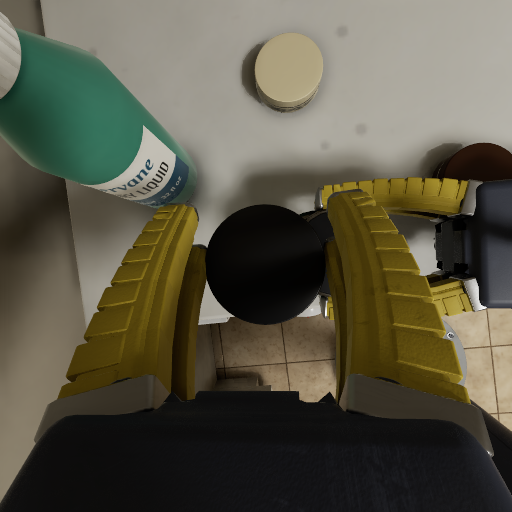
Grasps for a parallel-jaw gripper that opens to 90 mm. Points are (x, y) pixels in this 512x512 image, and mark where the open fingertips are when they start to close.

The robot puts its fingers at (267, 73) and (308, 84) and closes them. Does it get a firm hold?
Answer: No

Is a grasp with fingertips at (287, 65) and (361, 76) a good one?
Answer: No

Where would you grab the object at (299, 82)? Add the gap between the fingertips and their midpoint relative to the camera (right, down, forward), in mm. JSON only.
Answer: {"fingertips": [[249, 79], [327, 78]], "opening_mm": 90, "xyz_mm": [37, -204, 280]}

